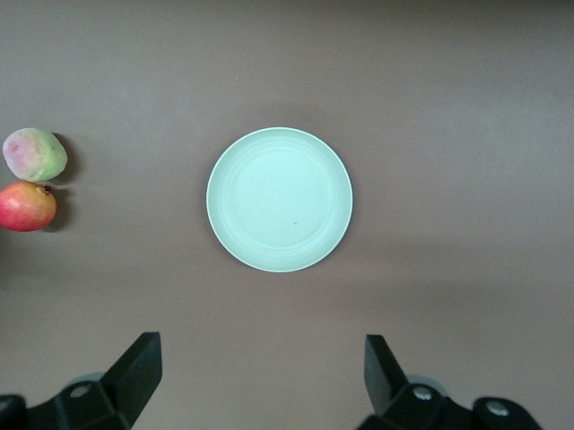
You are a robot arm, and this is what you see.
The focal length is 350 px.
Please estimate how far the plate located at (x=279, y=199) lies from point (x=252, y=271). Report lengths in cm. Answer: around 13.0cm
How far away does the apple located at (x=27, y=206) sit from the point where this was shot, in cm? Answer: around 50.6cm
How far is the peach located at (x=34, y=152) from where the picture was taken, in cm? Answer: around 49.4cm
